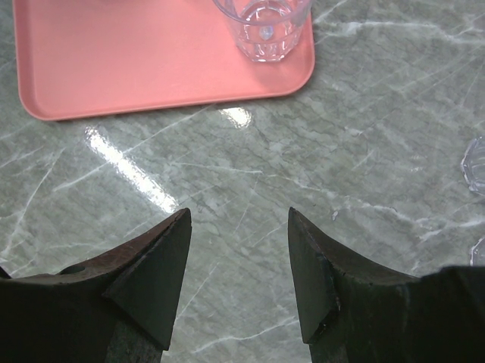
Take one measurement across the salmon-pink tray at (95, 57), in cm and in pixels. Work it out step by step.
Actual size ≈ 31.1 cm
Edges: (17, 60), (314, 60)
Apparent size = 314 − 17 = 297 px
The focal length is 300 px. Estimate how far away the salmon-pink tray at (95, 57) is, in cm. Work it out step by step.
Depth = focal length × actual size ÷ apparent size = 300 × 31.1 ÷ 297 = 31.4 cm
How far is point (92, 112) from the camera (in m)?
0.312
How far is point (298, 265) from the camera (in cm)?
11.4
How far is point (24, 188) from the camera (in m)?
0.323
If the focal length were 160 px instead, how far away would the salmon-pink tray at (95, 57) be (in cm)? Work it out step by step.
Depth = focal length × actual size ÷ apparent size = 160 × 31.1 ÷ 297 = 16.8 cm
